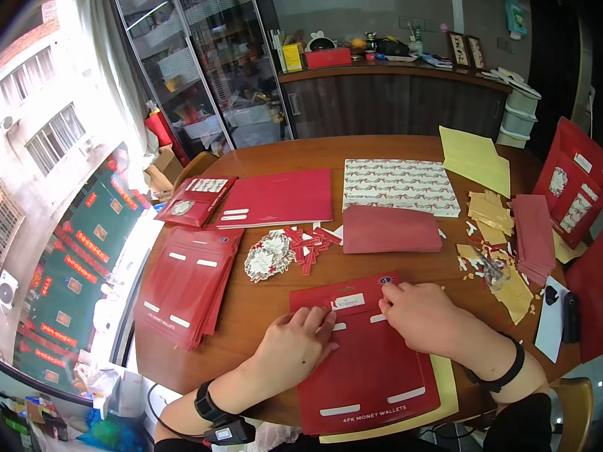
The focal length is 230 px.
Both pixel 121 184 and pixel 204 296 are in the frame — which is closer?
pixel 204 296

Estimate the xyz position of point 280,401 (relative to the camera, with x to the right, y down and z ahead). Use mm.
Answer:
(-32, 263, 274)

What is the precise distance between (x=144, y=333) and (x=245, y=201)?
0.387 meters

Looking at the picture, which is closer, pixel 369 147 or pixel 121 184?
pixel 369 147

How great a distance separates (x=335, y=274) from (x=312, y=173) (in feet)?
0.916

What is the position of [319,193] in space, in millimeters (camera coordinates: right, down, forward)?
(40, -73, 524)

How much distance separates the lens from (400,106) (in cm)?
106.4

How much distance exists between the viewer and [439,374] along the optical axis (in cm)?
24.0

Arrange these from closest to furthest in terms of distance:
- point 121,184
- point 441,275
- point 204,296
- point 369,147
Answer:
point 441,275 → point 204,296 → point 369,147 → point 121,184

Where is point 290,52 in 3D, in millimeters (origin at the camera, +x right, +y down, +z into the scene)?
(-57, -915, 968)

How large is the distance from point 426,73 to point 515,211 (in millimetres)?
921

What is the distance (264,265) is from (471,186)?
1.672 feet

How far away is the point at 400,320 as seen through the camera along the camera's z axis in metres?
0.240

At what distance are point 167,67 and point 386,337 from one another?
1.735 m

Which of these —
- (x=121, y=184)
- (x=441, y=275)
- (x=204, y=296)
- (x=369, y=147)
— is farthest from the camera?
(x=121, y=184)

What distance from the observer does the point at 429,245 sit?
0.377 metres

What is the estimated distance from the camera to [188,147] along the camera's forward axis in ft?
5.666

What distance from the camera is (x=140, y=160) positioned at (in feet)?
4.073

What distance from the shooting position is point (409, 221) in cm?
41.6

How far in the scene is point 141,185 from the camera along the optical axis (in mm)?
1337

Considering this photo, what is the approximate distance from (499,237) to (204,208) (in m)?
0.702

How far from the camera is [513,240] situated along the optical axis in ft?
1.110
